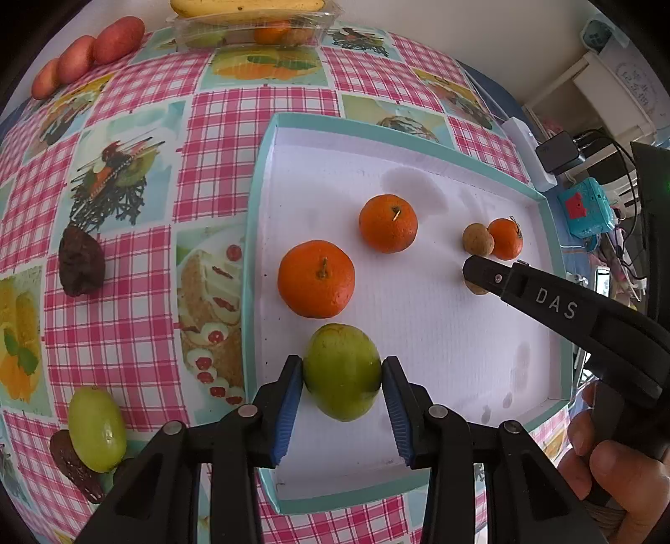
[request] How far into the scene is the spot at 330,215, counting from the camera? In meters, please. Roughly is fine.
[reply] approximately 0.16 meters
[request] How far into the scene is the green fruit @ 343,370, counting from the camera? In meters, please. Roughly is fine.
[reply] approximately 0.11 meters
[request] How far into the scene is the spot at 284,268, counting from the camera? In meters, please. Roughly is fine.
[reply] approximately 0.12 meters
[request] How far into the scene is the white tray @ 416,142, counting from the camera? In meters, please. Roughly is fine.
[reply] approximately 0.16 meters
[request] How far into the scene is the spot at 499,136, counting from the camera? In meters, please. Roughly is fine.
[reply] approximately 0.24 meters
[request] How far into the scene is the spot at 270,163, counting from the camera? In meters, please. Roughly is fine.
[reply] approximately 0.15 meters
